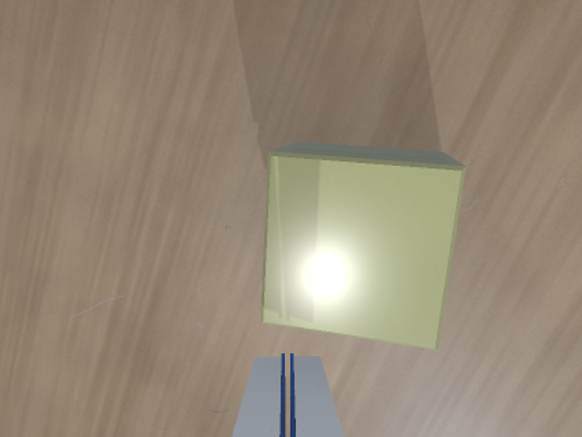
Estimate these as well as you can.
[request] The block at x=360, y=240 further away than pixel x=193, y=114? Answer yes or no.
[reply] No
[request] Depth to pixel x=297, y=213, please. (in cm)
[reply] Approximately 10.4 cm
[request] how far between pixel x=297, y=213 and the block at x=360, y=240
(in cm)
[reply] Approximately 1.6 cm
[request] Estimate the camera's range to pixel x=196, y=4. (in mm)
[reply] Approximately 142 mm
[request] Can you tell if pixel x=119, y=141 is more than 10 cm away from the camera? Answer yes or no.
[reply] Yes
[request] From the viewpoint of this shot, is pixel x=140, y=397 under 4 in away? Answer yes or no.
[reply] No
